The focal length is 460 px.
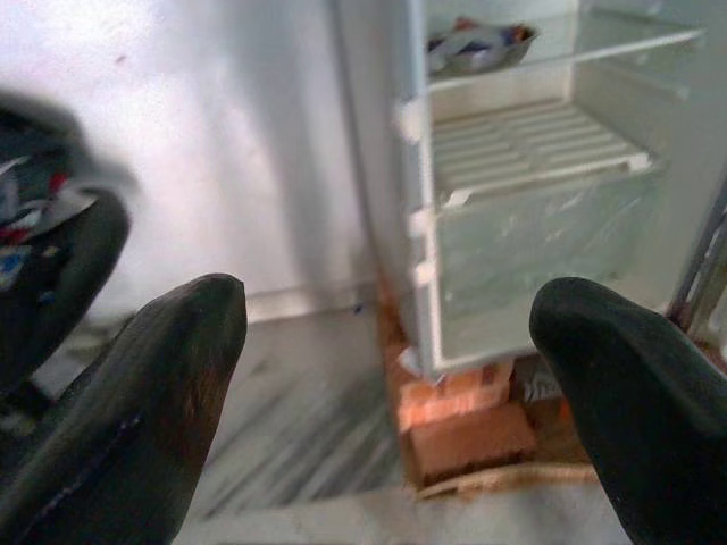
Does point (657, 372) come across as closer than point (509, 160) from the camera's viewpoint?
Yes

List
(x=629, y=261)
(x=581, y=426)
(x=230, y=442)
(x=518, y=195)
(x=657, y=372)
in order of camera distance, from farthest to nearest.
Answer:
(x=230, y=442) → (x=629, y=261) → (x=518, y=195) → (x=581, y=426) → (x=657, y=372)

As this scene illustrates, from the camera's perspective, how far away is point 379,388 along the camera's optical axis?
3.236 ft

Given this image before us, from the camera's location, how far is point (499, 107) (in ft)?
2.77

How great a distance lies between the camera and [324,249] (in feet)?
3.58

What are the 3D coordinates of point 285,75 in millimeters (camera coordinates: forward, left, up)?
(856, 150, 363)

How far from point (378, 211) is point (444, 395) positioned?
34.3cm

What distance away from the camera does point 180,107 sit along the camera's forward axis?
0.87m

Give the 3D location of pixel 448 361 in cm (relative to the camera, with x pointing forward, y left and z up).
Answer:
(73.4, -12.9, -14.3)

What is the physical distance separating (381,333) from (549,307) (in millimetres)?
881

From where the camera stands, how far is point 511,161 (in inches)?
27.09

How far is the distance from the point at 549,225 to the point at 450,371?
27.8cm

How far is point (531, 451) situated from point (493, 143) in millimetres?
524

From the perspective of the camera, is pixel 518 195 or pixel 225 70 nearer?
pixel 518 195

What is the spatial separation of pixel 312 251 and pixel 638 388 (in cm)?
103.8

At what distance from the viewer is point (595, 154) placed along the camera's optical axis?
0.67m

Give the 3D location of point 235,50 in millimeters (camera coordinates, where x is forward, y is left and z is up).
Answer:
(824, 234, 395)

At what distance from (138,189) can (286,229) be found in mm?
315

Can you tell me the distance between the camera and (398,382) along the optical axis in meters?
0.80

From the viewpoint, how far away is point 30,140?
2.472ft

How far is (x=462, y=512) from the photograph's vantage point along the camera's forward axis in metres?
0.78

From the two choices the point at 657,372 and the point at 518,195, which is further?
the point at 518,195

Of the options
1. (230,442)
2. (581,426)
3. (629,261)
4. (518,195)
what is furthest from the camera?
(230,442)
